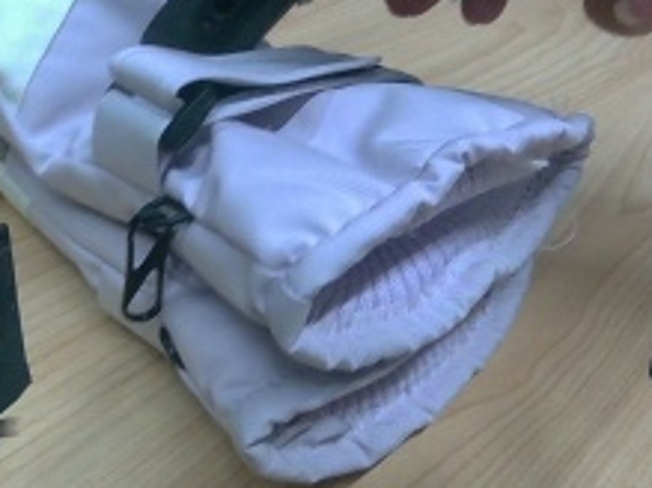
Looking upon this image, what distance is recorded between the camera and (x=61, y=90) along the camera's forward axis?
166 mm

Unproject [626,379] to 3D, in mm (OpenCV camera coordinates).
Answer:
(78, 35, 175)

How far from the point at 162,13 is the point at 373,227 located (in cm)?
8.5

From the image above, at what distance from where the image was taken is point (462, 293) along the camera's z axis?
15.4 cm

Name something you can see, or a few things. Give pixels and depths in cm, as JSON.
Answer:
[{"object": "cuffs", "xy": [421, 275], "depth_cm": 14.5}]

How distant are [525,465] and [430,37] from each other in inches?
10.60

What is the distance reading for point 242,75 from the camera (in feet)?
0.449

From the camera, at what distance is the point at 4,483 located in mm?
134

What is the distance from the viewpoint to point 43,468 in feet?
0.454

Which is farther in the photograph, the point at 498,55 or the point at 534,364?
the point at 498,55

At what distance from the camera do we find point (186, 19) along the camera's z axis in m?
0.156

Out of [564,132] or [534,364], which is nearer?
[564,132]

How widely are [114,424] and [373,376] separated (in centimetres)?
6.2

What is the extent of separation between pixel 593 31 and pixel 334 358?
33.9 centimetres

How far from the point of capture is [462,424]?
0.159 m

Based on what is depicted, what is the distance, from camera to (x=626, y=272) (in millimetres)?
211

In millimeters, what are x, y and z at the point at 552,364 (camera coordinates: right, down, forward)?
(60, 32, 177)

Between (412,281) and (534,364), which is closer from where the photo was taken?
(412,281)
